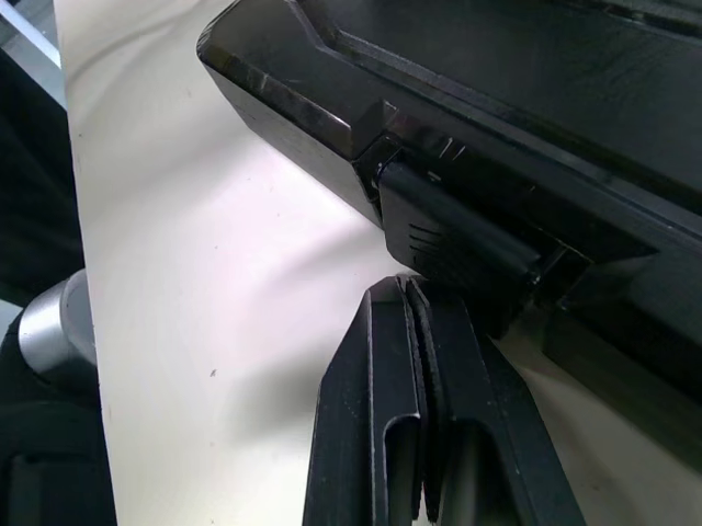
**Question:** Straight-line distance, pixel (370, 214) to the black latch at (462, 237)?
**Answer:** 4 cm

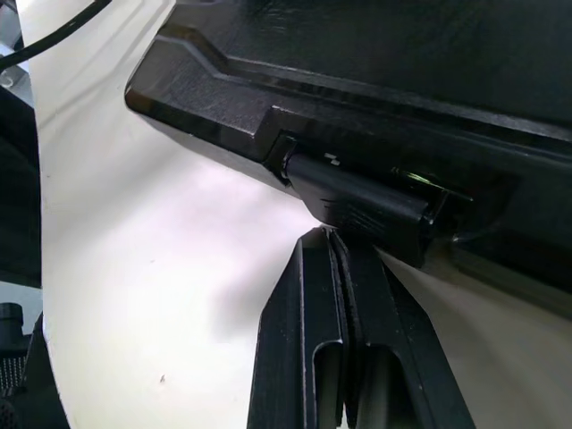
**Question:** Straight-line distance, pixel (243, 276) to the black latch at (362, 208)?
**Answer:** 5 cm

